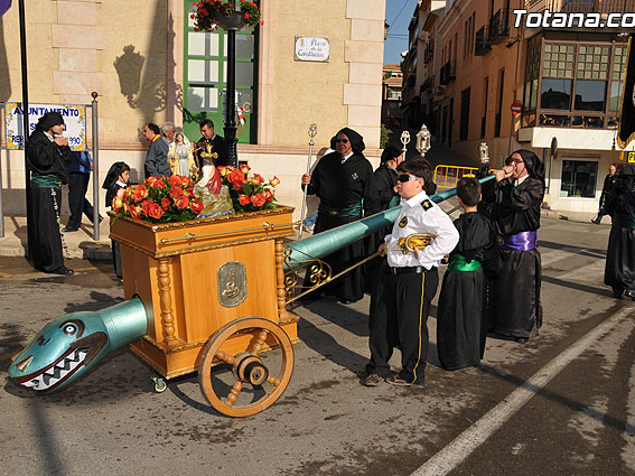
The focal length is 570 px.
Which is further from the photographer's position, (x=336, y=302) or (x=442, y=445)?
(x=336, y=302)

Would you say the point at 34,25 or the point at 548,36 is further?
the point at 548,36

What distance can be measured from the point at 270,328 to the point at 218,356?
381 mm

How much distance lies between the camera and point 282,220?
4.00m

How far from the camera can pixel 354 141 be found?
6621mm

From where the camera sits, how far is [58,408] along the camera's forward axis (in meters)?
3.81

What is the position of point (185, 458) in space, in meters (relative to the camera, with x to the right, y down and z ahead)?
(-0.75, 1.26, 3.24)

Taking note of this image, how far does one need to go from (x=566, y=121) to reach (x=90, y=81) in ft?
60.4

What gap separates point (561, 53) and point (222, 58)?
1617cm

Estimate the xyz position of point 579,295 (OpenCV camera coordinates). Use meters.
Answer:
(3.59, 0.78, 7.77)

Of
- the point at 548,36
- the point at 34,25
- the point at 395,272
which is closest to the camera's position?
the point at 395,272

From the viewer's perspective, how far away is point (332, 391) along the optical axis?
427 centimetres

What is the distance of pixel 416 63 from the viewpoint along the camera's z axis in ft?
205

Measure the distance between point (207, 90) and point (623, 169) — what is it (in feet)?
26.4

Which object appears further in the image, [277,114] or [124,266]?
[277,114]

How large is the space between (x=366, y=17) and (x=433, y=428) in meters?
9.96

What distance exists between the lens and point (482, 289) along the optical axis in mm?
4819

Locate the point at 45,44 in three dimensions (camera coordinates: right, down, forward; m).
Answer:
(-5.25, -3.74, 10.95)

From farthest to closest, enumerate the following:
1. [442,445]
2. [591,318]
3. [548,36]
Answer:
[548,36] > [591,318] > [442,445]

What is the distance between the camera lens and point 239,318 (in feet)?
12.4

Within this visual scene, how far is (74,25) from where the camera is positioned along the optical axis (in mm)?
10997

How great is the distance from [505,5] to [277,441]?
1125 inches

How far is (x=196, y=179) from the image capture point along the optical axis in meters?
4.22
